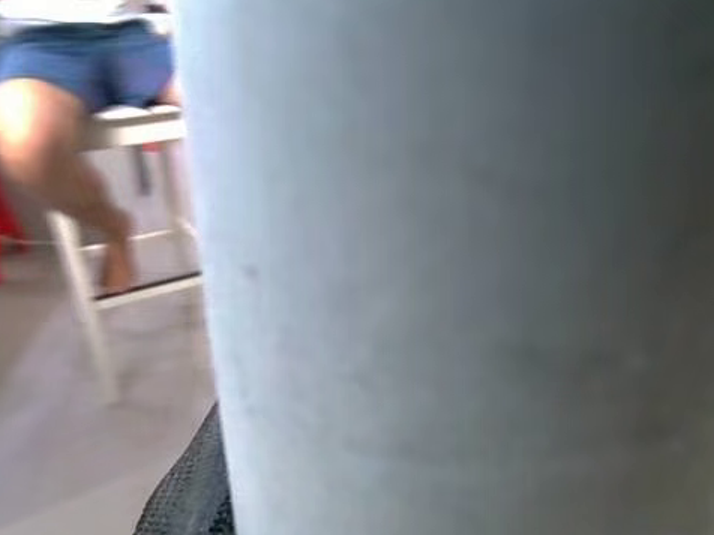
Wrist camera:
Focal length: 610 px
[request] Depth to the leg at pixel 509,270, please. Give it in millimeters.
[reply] 43 mm
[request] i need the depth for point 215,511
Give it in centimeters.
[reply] 6.2 cm
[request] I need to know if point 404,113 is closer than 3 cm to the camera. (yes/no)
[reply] no
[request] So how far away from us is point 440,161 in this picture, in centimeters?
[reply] 4.1 cm
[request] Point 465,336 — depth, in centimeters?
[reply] 4.5 cm
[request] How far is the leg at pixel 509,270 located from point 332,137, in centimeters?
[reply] 1.5 cm
